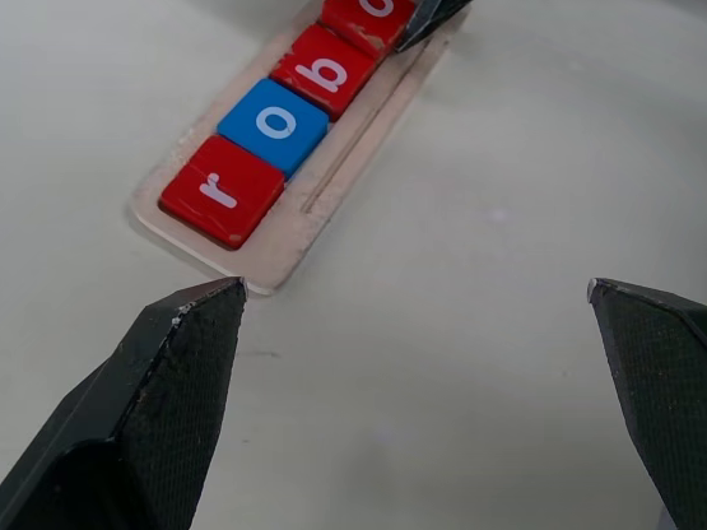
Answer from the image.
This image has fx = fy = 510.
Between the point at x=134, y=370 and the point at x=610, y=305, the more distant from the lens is the point at x=610, y=305.
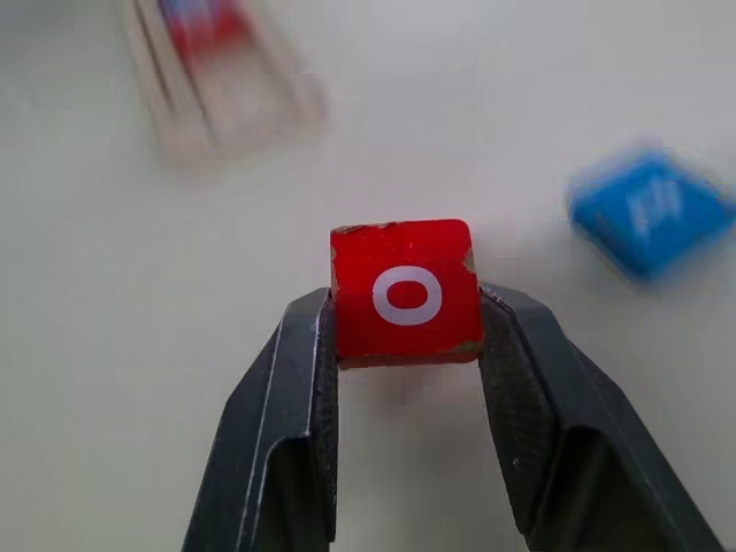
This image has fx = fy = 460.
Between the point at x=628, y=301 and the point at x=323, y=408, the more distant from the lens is the point at x=628, y=301.
